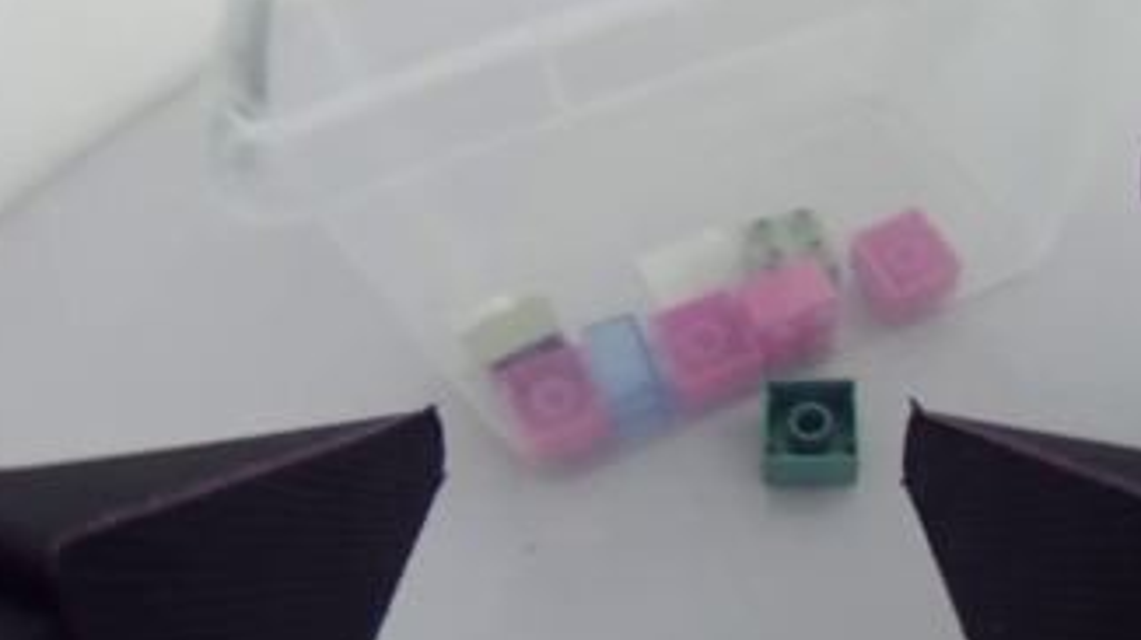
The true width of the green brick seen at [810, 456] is 31 mm.
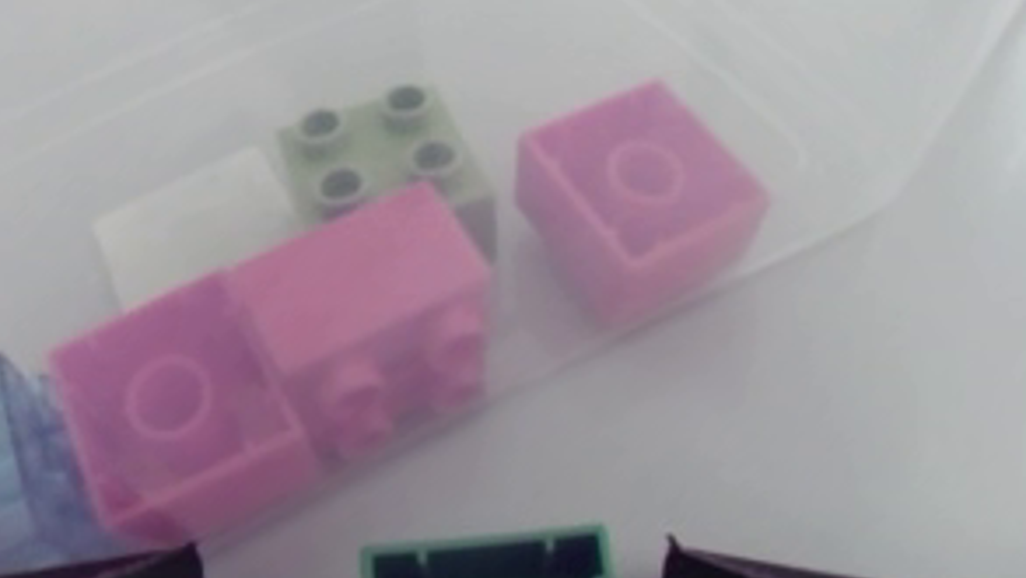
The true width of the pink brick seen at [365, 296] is 33 mm.
